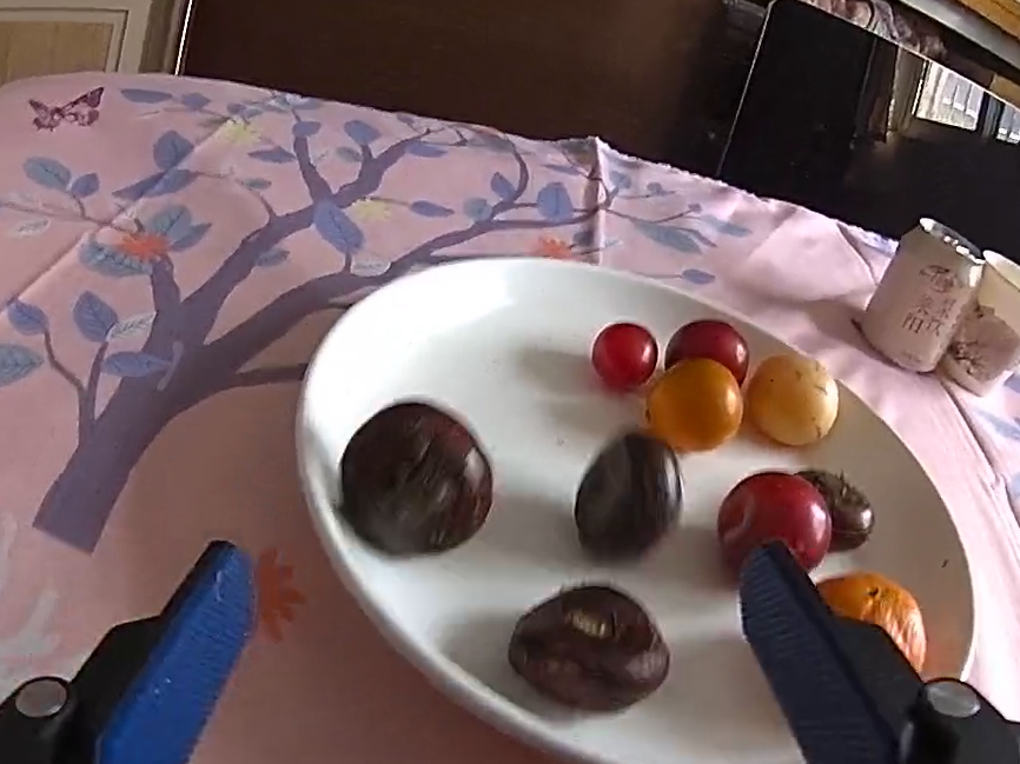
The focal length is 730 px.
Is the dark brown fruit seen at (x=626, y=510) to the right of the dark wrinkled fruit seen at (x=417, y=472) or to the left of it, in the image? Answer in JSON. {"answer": "right"}
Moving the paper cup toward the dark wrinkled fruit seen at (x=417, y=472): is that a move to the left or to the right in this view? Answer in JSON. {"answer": "left"}
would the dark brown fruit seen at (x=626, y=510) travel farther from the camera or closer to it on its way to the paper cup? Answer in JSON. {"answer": "farther"}
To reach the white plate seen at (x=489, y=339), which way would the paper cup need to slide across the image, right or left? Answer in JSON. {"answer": "left"}
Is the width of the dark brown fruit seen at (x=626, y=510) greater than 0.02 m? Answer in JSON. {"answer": true}
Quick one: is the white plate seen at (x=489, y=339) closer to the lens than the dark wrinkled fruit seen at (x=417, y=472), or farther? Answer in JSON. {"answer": "farther"}
